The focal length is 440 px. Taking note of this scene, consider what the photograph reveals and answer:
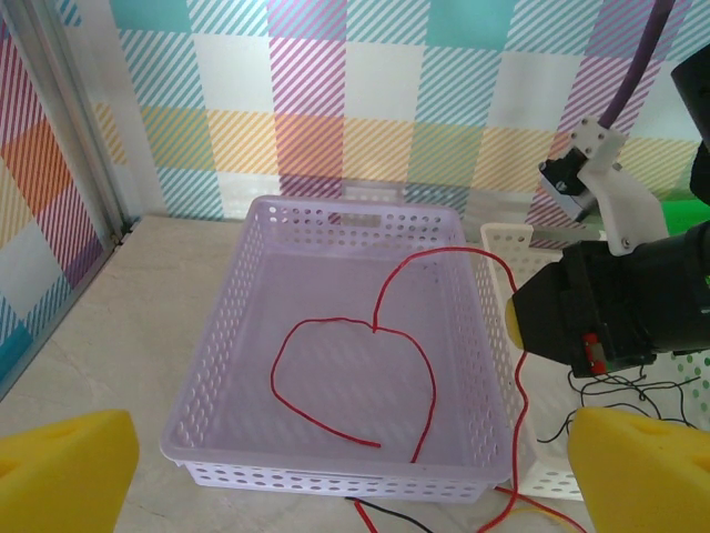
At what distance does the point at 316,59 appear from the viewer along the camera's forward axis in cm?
49.9

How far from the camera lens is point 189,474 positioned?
37.0cm

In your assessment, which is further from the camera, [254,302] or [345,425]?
[254,302]

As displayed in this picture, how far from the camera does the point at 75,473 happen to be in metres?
0.074

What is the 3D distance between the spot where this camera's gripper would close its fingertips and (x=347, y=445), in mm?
325

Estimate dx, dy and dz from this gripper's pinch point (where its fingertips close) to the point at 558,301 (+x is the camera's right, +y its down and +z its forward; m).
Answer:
(0.117, -0.016, 0.150)

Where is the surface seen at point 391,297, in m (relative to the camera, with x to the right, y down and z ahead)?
(0.052, 0.035, 0.534)

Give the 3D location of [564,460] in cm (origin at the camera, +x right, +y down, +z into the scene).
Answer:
(15.3, 13.6, 30.6)

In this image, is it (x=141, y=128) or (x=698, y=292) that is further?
(x=141, y=128)

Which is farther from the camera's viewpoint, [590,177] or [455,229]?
[455,229]

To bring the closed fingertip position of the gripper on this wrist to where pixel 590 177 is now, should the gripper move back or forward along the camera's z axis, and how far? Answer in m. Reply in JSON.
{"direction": "forward", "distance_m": 0.144}

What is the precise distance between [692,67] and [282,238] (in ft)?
1.538

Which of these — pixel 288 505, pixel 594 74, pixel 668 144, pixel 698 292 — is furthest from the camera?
pixel 668 144

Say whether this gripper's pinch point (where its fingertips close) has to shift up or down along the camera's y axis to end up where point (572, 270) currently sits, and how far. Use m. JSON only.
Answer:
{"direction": "up", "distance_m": 0.034}

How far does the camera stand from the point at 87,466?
7.7 centimetres

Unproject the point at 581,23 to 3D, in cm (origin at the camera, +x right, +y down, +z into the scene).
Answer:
(24.6, -25.8, 45.5)

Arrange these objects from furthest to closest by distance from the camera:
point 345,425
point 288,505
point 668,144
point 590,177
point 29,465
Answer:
point 668,144
point 345,425
point 288,505
point 590,177
point 29,465

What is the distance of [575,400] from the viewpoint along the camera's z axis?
43.3 centimetres

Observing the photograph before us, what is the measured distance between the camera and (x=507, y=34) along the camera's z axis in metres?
0.467

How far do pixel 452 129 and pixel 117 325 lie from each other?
460mm

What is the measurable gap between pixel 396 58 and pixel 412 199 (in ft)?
0.617

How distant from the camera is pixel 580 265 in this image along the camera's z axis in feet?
0.710

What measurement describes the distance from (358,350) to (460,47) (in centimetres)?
35.2

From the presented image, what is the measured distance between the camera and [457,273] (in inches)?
19.22

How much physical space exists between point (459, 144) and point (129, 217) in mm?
494

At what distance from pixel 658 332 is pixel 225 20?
0.498 meters

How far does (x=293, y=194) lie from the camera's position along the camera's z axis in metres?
0.618
